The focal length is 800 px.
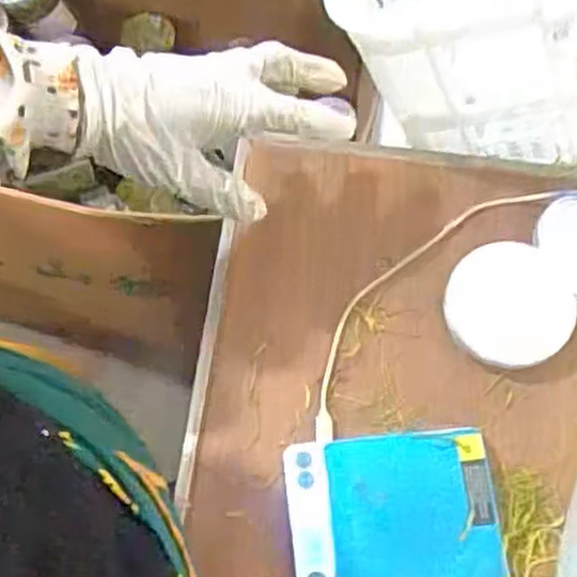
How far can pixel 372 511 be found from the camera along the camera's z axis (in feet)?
1.58

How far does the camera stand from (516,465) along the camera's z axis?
1.658 feet

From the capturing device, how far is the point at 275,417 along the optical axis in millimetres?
513

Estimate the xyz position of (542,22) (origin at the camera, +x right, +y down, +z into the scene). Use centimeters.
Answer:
(15.0, -15.6, 47.3)

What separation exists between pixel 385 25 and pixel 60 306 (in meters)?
0.77

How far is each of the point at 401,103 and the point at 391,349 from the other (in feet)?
0.58

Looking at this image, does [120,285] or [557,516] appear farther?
[120,285]

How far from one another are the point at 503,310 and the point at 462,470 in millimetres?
113

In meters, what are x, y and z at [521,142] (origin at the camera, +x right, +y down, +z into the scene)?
(0.172, -0.107, 0.589)

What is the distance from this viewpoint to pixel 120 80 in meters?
0.42

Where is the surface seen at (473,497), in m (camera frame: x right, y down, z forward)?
(0.113, 0.128, 0.483)

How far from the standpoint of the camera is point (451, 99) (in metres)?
0.55

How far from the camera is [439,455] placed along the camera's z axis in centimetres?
48.9

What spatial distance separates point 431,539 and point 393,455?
0.05 m

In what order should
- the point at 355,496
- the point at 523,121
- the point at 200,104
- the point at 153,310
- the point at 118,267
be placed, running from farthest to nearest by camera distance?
the point at 153,310, the point at 118,267, the point at 523,121, the point at 355,496, the point at 200,104

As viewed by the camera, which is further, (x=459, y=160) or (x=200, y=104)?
(x=459, y=160)

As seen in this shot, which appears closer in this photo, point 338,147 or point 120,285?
point 338,147

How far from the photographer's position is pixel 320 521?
1.588ft

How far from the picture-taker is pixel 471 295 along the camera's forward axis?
52.9 centimetres

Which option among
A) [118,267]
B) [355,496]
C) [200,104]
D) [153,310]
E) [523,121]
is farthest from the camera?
[153,310]

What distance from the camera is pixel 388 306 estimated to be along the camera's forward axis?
0.55 metres

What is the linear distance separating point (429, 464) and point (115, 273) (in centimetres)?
60.7

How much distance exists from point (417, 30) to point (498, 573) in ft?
1.07
